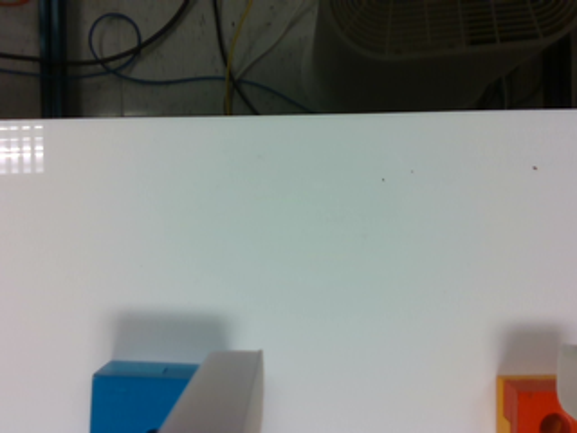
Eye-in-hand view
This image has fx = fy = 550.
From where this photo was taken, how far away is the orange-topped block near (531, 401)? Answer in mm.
293 millimeters
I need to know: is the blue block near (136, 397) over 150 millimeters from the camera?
Yes
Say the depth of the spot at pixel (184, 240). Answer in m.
0.32 meters
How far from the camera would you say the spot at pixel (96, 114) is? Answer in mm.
1312 millimeters
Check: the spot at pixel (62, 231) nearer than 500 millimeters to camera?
Yes
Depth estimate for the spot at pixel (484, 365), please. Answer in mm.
321 millimeters
